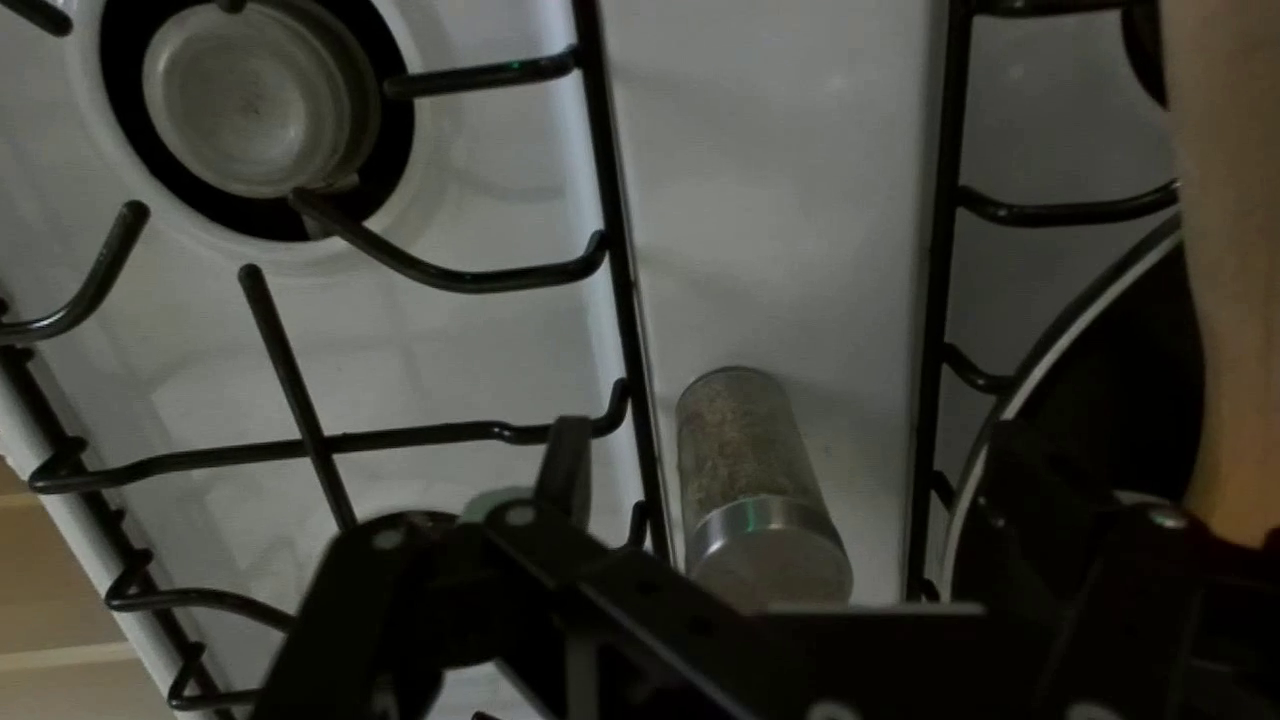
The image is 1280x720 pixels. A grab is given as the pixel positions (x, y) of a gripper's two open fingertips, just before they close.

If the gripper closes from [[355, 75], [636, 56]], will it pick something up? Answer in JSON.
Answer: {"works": true}

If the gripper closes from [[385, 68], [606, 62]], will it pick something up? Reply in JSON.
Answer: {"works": true}

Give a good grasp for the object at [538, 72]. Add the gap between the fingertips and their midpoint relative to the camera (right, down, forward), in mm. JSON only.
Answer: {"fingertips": [[485, 14], [504, 113]], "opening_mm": 29, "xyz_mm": [-46, -91, 225]}

